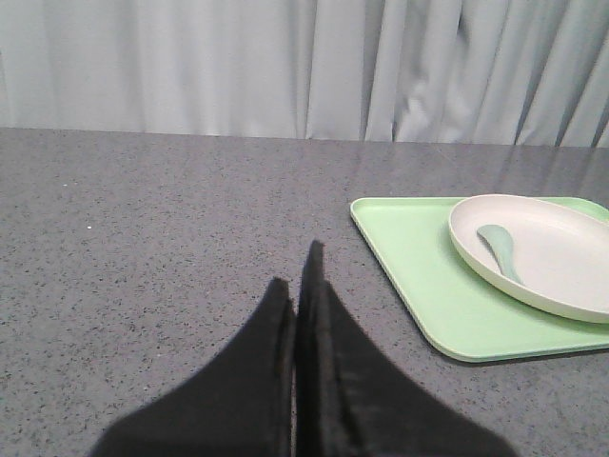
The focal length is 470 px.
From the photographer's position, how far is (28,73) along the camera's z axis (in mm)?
662

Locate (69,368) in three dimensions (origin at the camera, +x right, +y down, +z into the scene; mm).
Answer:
(-167, 115, 334)

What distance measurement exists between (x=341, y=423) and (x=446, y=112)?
0.86 meters

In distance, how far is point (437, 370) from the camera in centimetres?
37.3

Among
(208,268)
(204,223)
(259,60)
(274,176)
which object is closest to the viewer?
(208,268)

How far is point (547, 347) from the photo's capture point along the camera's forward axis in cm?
39.7

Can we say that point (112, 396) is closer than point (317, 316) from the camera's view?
No

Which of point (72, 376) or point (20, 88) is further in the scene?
point (20, 88)

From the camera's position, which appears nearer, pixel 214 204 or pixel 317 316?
pixel 317 316

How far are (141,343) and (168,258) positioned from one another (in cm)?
11.3

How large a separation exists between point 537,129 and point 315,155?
1.541ft

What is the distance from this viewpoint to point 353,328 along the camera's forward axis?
0.09 meters

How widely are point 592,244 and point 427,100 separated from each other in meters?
0.37

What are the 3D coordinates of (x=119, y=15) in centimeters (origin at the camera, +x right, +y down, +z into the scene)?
(-25.8, -26.6, 65.3)

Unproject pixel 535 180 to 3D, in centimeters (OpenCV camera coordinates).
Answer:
(37.1, -4.3, 75.9)

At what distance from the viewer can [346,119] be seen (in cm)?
80.6

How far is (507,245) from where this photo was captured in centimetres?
52.8

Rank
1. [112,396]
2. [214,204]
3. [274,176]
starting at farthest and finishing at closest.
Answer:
[274,176], [214,204], [112,396]

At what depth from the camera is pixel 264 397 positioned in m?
0.06

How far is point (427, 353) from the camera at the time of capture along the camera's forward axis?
389mm

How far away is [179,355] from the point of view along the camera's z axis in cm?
35.6

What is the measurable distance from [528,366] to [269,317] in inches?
14.51

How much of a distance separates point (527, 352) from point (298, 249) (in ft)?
0.77
